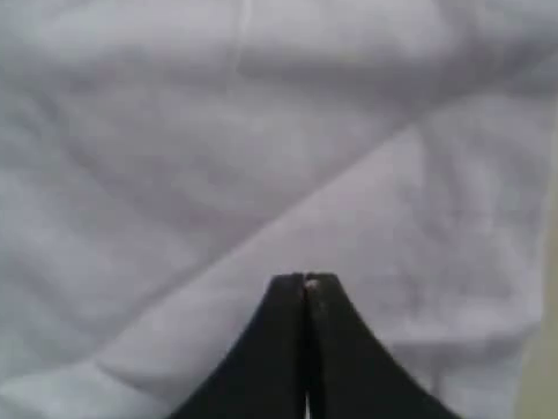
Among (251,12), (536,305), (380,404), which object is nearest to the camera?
(380,404)

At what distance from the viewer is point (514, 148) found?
149 mm

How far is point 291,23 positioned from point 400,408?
8.9 centimetres

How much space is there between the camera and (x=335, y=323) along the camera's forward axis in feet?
0.311

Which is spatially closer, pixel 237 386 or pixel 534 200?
pixel 237 386

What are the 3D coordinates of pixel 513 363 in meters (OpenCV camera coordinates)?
(0.067, 0.044, 0.165)

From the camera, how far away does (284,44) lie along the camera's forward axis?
0.130m

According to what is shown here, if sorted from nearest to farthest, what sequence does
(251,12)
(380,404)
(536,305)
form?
1. (380,404)
2. (251,12)
3. (536,305)

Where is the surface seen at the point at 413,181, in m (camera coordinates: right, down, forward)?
(0.035, -0.007, 0.147)

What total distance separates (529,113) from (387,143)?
3.9 centimetres

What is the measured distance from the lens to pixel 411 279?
0.152 m

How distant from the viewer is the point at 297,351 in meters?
0.090

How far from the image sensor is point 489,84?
0.143 m

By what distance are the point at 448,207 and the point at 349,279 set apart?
0.107 ft

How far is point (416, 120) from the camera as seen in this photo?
14.4cm

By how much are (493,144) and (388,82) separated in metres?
0.034

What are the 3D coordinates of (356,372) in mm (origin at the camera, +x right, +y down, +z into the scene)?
(11, 23, 81)

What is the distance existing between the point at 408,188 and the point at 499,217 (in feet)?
0.091

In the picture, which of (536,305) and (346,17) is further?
(536,305)

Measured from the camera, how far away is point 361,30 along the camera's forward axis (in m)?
0.132

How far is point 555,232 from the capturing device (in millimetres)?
158

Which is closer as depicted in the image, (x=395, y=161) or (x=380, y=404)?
(x=380, y=404)
